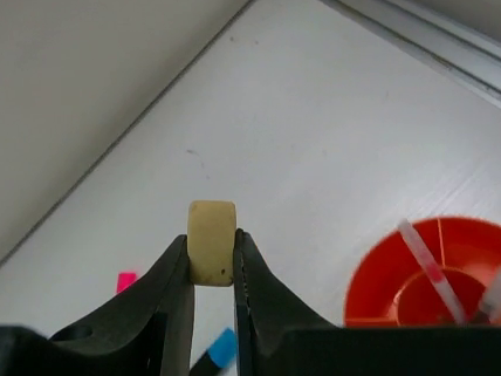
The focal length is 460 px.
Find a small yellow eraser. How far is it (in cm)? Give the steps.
Location: (212, 241)
Opposite edges: (211, 200), (211, 286)
Size in pixels = 286 - 200 = 86 px
True size ≈ 2.3 cm
Depth = focal length · true size / size in pixels = 460 · 2.3 / 86 = 12.3 cm
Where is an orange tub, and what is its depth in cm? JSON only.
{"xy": [370, 286], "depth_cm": 35.7}
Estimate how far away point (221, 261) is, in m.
0.125
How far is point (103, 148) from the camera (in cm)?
71.8
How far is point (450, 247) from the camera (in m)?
0.355
